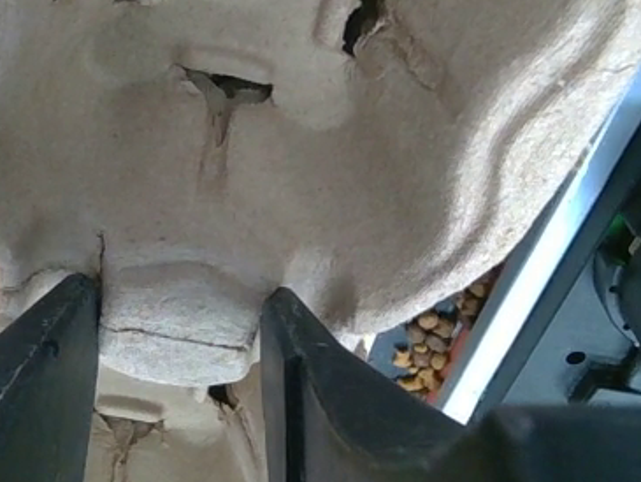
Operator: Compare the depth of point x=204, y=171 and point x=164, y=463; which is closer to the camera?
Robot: point x=204, y=171
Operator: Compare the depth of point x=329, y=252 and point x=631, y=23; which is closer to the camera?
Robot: point x=631, y=23
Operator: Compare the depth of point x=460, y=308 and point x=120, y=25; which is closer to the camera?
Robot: point x=120, y=25
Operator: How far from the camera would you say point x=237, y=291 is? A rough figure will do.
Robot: 141 millimeters
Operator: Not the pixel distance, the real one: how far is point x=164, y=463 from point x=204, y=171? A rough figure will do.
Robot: 92 millimeters
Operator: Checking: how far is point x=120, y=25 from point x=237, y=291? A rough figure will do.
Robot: 55 millimeters
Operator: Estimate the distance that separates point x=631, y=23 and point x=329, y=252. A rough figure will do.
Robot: 62 millimeters
